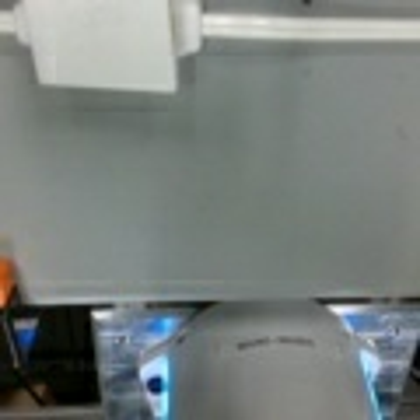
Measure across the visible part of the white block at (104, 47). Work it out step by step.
Real size ≈ 4.2 cm
Opposite edges: (29, 47), (169, 47)
Size in the image = 169 − 29 = 140 px
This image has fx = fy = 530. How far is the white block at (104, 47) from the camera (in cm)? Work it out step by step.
Depth = focal length × real size ÷ size in the image = 530 × 4.2 ÷ 140 = 15.9 cm
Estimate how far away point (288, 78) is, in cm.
19.4
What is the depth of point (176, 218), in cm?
22.3
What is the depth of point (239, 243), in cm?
23.1
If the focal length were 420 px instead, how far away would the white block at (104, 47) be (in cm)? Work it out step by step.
Depth = focal length × real size ÷ size in the image = 420 × 4.2 ÷ 140 = 12.6 cm
